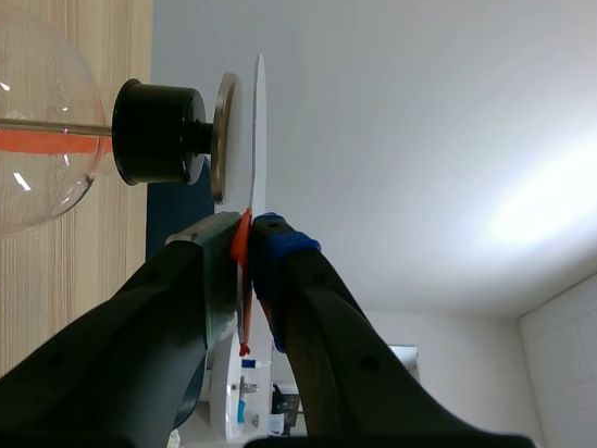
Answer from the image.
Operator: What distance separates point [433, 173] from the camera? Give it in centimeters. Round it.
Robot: 163 cm
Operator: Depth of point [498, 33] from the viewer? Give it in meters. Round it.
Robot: 1.11 m
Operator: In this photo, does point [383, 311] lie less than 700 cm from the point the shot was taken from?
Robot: yes
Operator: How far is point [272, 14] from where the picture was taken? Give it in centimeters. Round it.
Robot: 107 cm
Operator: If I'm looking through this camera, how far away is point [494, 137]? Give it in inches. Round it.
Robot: 57 in
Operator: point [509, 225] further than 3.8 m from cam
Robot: no
